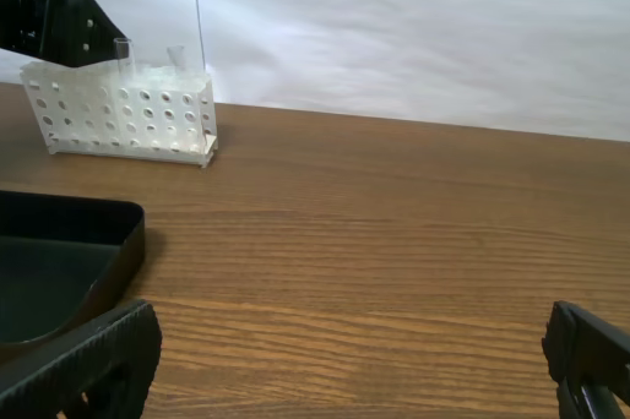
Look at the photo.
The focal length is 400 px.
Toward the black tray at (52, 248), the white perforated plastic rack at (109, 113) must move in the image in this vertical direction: down.
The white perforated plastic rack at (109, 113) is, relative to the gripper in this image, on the left.
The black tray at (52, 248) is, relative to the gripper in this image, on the left.
